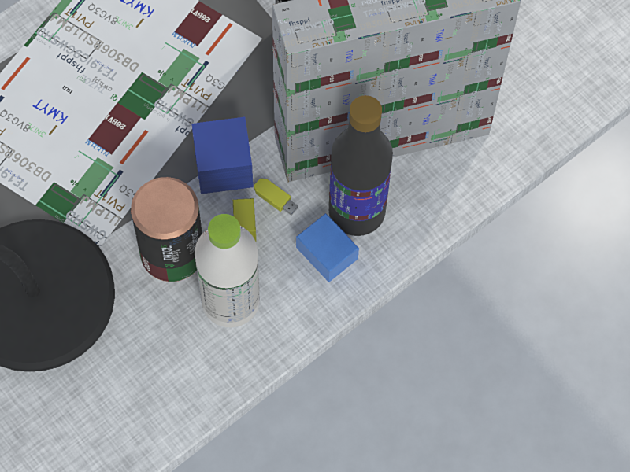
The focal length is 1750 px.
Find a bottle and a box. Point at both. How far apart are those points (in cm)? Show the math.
Bottle: pixel (227, 272), depth ≈ 165.5 cm
Box: pixel (390, 62), depth ≈ 165.7 cm
Gap in the image plane ≈ 25.2 cm
Depth gap = 165.7 - 165.5 = 0.2 cm
Distance = √(gap in the image plane² + depth gap²) = √(25.2² + 0.2²) = 25.2 cm
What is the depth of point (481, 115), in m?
1.82
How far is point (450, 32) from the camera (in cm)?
163.3
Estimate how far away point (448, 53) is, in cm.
167.0
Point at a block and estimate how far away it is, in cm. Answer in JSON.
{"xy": [245, 214], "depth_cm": 179.8}
